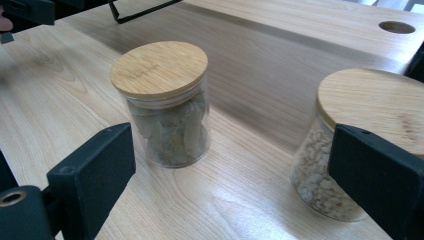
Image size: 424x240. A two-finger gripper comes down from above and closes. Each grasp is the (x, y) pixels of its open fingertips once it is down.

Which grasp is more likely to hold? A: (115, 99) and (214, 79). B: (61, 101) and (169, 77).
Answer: A

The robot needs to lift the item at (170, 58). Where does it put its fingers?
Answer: [[109, 111], [221, 85]]

